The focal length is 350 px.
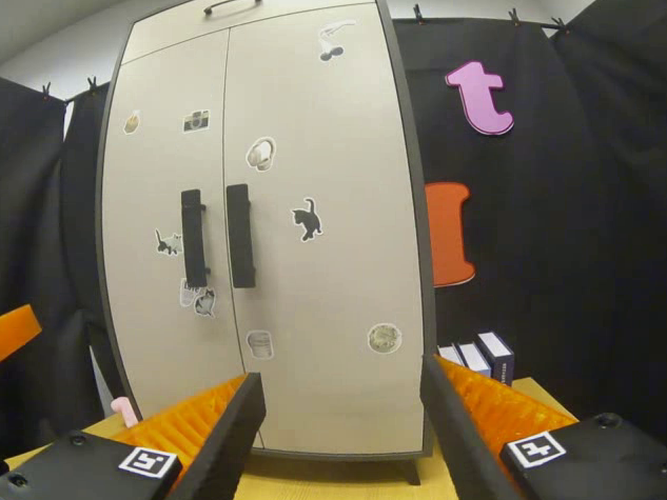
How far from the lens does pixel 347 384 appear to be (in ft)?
1.405

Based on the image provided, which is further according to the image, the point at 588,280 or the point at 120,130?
the point at 588,280

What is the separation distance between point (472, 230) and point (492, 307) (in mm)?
265

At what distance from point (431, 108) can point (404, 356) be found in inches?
31.65

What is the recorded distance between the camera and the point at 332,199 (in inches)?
16.53

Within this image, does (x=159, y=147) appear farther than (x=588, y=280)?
No

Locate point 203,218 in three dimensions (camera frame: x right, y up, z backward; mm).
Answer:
(-182, 48, -445)

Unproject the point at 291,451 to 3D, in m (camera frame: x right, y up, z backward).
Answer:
(-0.065, -0.369, -0.447)

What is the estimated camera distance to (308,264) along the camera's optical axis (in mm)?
426

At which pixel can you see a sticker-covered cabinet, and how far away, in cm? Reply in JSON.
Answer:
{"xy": [287, 261], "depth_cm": 42.9}

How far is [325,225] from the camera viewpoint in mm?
422

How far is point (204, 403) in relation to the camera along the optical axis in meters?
0.117

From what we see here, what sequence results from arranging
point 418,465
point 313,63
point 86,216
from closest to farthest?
point 313,63 → point 418,465 → point 86,216

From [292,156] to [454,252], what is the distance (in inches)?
24.49

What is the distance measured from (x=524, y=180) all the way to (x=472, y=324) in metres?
0.501

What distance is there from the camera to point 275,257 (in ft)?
1.413

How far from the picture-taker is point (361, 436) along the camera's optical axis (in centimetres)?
43.0

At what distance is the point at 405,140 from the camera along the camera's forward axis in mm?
410
